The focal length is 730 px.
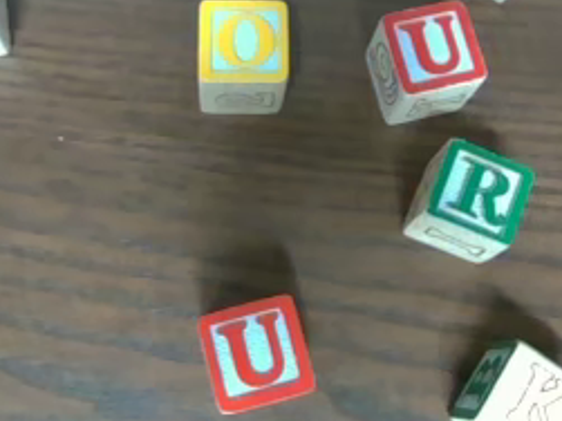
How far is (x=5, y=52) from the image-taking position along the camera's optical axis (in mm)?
262

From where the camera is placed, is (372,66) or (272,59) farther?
(372,66)

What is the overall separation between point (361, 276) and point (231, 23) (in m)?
0.097

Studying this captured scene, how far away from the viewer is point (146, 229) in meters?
0.254

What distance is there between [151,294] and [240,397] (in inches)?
2.15

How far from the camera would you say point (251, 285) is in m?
0.253

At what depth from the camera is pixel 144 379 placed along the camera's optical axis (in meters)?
0.243

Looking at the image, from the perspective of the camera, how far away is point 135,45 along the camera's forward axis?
269 millimetres

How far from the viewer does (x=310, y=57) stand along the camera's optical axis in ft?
0.896

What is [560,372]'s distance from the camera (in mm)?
223

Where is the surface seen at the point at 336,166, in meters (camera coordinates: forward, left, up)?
(0.264, -0.020, 0.016)

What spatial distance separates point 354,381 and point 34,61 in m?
0.162

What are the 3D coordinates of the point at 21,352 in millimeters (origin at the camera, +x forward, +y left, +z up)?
(242, 87, -48)

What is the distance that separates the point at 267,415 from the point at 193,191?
81 mm

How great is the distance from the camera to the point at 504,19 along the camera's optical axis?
0.922 feet

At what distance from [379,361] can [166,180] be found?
0.320 ft

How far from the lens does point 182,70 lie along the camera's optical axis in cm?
26.8

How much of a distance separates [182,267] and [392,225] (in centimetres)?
7.6

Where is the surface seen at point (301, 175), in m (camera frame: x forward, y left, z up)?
(0.263, -0.007, 0.012)
